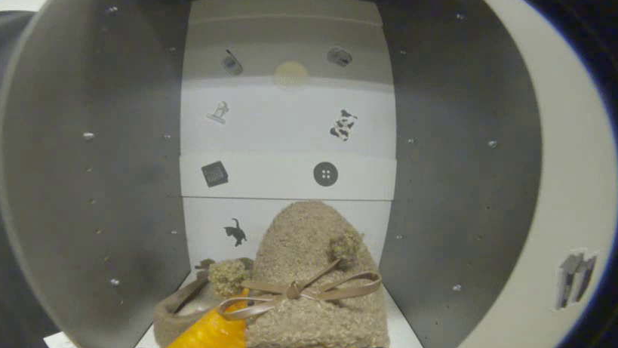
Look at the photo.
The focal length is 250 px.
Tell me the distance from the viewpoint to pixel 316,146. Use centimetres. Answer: Approx. 40.3 cm
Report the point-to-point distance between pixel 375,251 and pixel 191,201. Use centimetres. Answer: Approx. 35.3 cm
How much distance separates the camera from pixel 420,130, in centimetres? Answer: Approx. 33.5 cm
